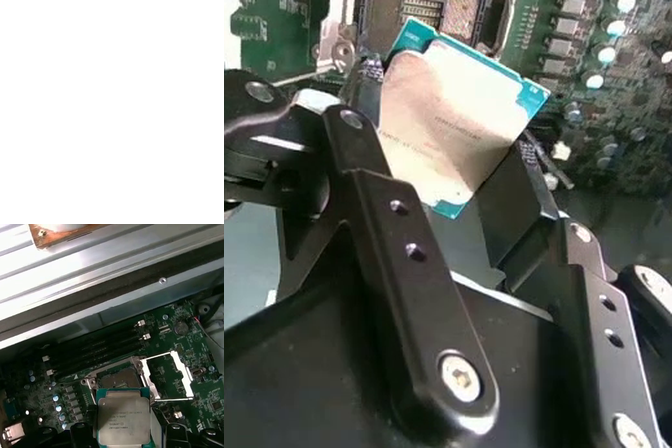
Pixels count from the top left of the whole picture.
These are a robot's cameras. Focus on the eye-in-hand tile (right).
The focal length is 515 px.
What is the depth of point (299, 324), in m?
0.068
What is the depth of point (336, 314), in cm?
7.3
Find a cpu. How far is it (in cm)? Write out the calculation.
Position in the image: (461, 127)
Endpoints: (382, 82), (503, 157)
Span in pixels = √((503 − 382)² + (157 − 82)²) = 142 px
True span ≈ 4.2 cm
Depth = focal length × true span ÷ span in pixels = 515 × 4.2 ÷ 142 = 15.2 cm
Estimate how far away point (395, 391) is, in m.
0.063
